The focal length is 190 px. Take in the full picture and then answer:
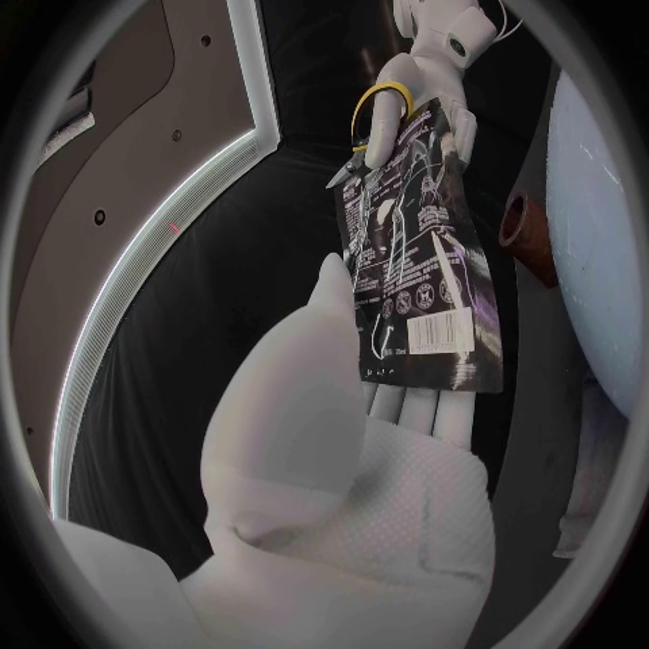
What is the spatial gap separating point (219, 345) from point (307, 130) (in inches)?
49.40

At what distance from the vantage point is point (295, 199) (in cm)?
92.3

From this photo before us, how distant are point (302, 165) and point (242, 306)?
2.971 ft

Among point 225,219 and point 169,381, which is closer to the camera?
point 169,381

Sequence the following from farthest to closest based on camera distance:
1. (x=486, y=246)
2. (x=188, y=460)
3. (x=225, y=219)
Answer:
(x=225, y=219)
(x=486, y=246)
(x=188, y=460)

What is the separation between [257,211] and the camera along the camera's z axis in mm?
923

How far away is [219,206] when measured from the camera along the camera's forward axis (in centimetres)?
102.3

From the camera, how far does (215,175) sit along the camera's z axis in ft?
3.35

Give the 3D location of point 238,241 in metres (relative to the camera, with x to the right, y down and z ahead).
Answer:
(-0.451, -0.346, 0.848)

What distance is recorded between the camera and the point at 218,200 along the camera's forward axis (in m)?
1.05

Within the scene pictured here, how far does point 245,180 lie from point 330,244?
0.88 metres

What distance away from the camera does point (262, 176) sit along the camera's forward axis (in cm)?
108.2

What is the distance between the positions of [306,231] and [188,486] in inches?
38.47

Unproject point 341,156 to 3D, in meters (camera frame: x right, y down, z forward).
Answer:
(0.102, -0.894, 1.016)

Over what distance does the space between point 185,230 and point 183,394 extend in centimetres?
94.7

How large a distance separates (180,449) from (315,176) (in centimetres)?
130.4

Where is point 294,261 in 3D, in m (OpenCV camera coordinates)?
(-0.136, -0.216, 0.757)

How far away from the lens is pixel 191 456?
489 millimetres

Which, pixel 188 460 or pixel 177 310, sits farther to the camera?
pixel 177 310

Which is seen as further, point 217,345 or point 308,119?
point 308,119

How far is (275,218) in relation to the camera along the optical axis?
0.88 metres

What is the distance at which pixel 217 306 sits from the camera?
0.71 meters

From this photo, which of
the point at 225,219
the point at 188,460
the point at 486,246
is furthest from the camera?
the point at 225,219
